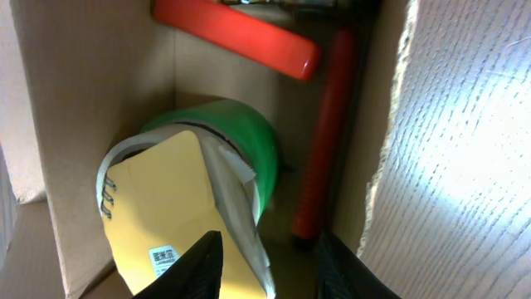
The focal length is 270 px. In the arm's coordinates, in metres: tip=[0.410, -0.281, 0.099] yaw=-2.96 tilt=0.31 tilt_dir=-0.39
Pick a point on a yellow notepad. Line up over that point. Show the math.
Yellow notepad: pixel (164, 213)
Going straight down, the gripper lands at: (305, 156)
Gap right in the image ≈ -0.050 m
Gap up in the image ≈ -0.003 m
Image right, in the arm's axes = (cos(yaw), sin(yaw)) = (cos(-2.96), sin(-2.96)) = (-0.984, -0.181)
Image up, in the arm's axes = (-sin(yaw), cos(yaw)) = (0.181, -0.984)
Move = gap right × image right + gap up × image up = -0.050 × (-0.984, -0.181) + (-0.003) × (0.181, -0.984) = (0.049, 0.012) m
Goal = tip + move = (0.410, -0.281) + (0.049, 0.012) = (0.459, -0.269) m
Length of the move = √(0.049² + 0.012²) = 0.050 m
Lined up before moving (within 0.02 m)? 0.050 ≥ 0.02, so no
